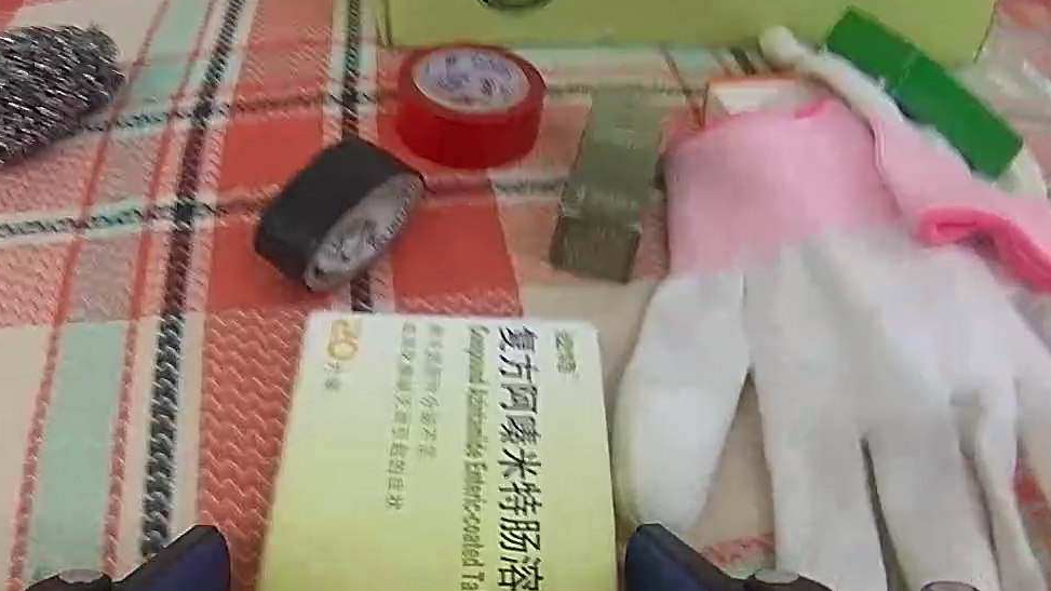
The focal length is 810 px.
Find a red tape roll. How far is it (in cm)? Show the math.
Position in the image: (469, 101)
Edge pixels: (399, 100), (540, 112)
Apparent span = sqrt((540 - 399)**2 + (112 - 100)**2) = 142 px
True span ~ 4.3 cm
Depth = focal length * true span / apparent span = 810 * 4.3 / 142 = 24.5 cm
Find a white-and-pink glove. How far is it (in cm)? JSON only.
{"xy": [901, 378], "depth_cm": 15.9}
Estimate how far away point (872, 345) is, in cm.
16.7
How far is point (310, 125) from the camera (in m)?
0.255
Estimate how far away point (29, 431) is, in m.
0.181
